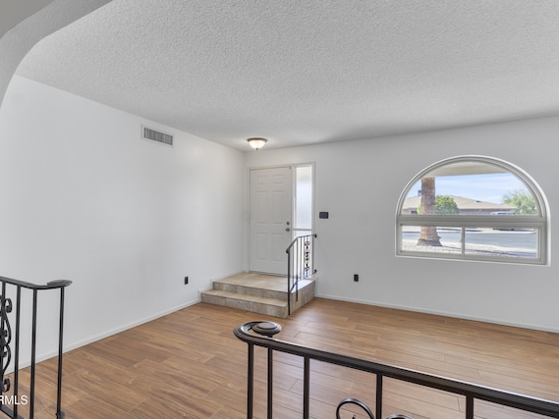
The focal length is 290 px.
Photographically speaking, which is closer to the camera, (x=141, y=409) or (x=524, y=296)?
(x=141, y=409)

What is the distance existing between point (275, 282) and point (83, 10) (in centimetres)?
414

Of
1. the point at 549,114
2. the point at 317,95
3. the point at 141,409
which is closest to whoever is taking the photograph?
the point at 141,409

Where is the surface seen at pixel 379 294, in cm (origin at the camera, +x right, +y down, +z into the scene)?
(150, 129, 443)

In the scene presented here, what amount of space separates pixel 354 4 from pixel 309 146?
3.31 m

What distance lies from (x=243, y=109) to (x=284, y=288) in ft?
8.54

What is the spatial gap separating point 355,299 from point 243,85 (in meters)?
3.52

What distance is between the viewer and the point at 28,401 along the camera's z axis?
2.07 metres

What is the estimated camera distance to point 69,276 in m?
2.84

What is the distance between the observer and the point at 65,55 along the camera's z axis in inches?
85.7

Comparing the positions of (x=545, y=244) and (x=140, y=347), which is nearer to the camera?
(x=140, y=347)

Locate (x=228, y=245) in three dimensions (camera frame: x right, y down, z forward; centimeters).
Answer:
(-91, 65, 516)

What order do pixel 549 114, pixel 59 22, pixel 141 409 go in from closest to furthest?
pixel 59 22 < pixel 141 409 < pixel 549 114

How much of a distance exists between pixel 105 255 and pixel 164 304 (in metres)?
1.12

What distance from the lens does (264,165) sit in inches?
211

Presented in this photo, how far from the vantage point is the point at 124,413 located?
6.44 feet

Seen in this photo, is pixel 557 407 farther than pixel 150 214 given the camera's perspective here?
No

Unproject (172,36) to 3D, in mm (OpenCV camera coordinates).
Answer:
(-724, -1168, 1952)

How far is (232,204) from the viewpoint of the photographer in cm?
525

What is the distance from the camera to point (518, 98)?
3.00 m

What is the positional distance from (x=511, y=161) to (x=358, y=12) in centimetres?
321

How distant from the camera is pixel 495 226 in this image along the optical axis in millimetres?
3935

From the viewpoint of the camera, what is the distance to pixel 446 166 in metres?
4.19
